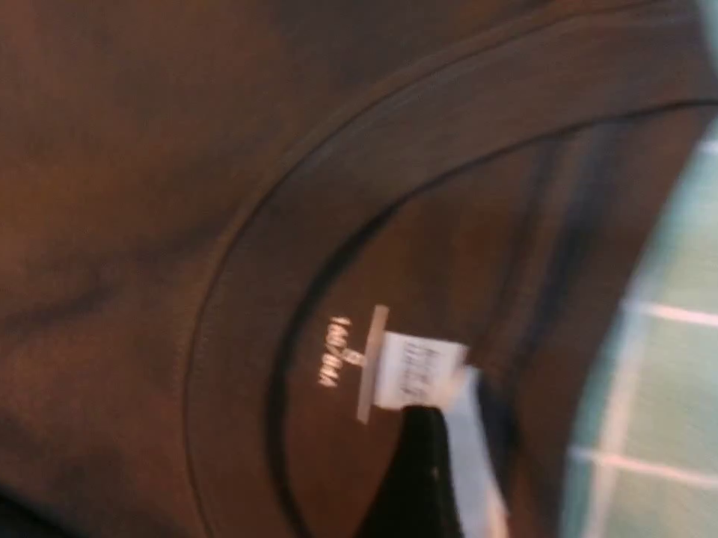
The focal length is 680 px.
Operator: how far away is the spot at (459, 323) from the spot at (143, 410)
I need it in cm. Digits only.
Robot: 9.0
Operator: The spot at (113, 505) is how far from the camera? I need it in cm. Digits only.
Robot: 19.4
Operator: How far does the camera sit from the spot at (143, 410)? I need it in cm. Digits only.
Robot: 18.7
Operator: Kindly provide the distance between the spot at (168, 177) and the spot at (113, 505). I need it in cm. Digits only.
Robot: 9.6
Operator: What's the camera depth reading for the spot at (459, 323)? I need it in cm. Digits only.
Robot: 17.0
Operator: Based on this photo, what's the distance between the spot at (430, 68) and the spot at (191, 223)? I need it in cm. Digits only.
Robot: 7.2
